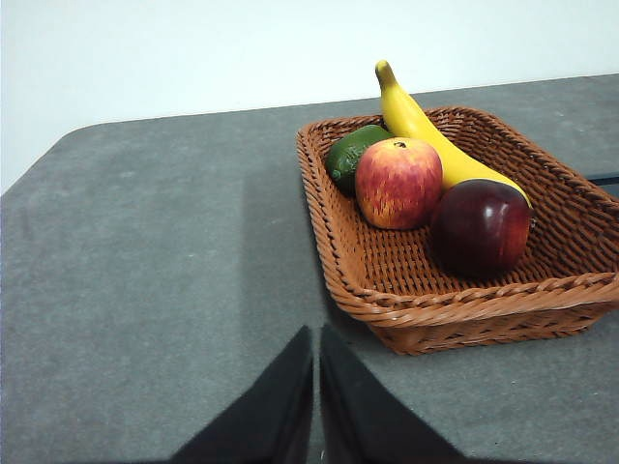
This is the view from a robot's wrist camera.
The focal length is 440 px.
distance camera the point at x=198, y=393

The point at x=198, y=393 has a depth from the camera of 25.3 centimetres.

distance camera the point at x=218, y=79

The point at x=218, y=79 has a depth from the camera of 68.4 centimetres.

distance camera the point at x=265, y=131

The point at x=265, y=131 has a depth from the camera of 62.1 centimetres.

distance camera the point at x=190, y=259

The point at x=190, y=259 has a depth from the camera of 36.7 centimetres.

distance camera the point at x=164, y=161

The point at x=164, y=161 has a depth from the camera of 54.7 centimetres.

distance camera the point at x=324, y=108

The point at x=324, y=108 has a depth from the camera of 69.8 centimetres.

